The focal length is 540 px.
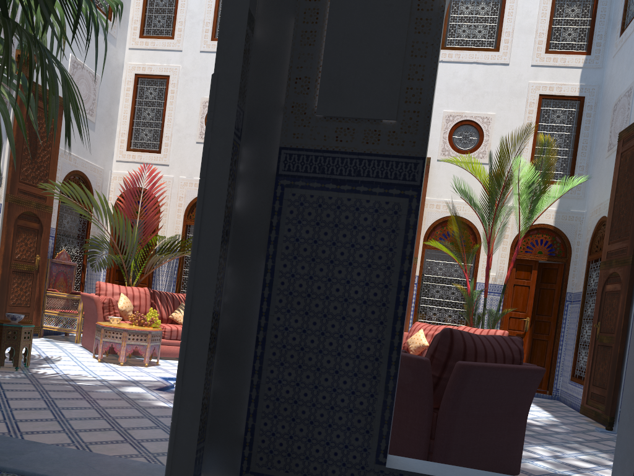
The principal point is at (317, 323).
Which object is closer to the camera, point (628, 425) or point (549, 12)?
point (628, 425)

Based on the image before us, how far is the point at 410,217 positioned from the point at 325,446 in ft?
2.53

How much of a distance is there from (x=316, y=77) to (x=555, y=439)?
119 inches

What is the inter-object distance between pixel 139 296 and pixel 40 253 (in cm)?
115

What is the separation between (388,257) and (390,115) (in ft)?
1.44

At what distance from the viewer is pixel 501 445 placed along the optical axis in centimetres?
248

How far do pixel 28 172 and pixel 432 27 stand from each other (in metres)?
4.92

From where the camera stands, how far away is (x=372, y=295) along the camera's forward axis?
1.71 m

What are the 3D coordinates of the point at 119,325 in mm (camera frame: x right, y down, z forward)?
(-1703, 17, 4684)

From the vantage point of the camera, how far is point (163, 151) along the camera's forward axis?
677 centimetres

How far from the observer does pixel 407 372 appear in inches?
91.1

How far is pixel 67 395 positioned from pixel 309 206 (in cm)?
215

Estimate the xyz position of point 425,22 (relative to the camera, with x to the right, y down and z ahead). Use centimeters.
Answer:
(33, -93, 167)

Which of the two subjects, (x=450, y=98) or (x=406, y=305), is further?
(x=450, y=98)

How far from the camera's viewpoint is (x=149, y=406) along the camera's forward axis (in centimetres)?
314

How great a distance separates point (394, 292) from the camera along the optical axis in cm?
170

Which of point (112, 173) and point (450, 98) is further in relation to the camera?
point (112, 173)

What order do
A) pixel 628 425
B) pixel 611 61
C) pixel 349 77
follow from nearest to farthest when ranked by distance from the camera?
1. pixel 628 425
2. pixel 349 77
3. pixel 611 61

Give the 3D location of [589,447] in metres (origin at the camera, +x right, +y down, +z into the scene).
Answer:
(1.78, 0.81, 3.56)

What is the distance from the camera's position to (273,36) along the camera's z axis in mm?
1774

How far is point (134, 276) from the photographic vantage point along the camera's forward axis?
9355 millimetres

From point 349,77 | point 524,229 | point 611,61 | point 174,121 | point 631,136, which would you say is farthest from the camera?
point 174,121

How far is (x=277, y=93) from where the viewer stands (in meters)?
1.77
